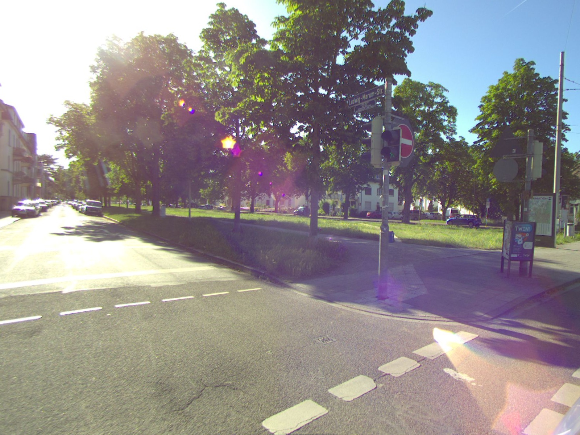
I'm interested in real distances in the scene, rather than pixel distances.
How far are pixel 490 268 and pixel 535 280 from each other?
4.01ft

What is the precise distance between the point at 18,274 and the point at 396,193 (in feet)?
242

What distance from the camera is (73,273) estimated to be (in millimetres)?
7907

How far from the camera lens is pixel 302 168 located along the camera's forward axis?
176 feet

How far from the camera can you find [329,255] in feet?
32.9

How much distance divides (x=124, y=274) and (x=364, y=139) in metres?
5.83

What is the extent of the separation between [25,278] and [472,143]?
32.5 meters

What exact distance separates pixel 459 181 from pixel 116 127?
137ft

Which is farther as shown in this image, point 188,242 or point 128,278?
point 188,242

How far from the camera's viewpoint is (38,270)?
8285 mm

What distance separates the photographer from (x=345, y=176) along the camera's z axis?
4449 centimetres

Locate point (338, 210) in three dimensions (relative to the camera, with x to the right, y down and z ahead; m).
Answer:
(9.86, -1.47, 73.19)

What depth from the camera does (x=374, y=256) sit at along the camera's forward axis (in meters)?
10.3

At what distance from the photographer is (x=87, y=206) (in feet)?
145

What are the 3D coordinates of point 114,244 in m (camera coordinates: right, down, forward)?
(-6.30, 0.92, 13.29)

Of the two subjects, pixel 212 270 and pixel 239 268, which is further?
pixel 239 268

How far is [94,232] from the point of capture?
17.6 m

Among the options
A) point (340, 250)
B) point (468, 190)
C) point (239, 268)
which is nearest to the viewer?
point (239, 268)

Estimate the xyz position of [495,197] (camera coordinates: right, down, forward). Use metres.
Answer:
(29.36, -2.77, 49.96)

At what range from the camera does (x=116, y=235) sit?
16692 millimetres

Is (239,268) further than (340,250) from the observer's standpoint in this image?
No

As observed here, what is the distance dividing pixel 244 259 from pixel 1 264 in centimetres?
574

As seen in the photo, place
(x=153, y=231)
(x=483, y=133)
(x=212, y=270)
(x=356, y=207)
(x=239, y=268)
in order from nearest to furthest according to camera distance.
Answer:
(x=212, y=270) < (x=239, y=268) < (x=153, y=231) < (x=483, y=133) < (x=356, y=207)
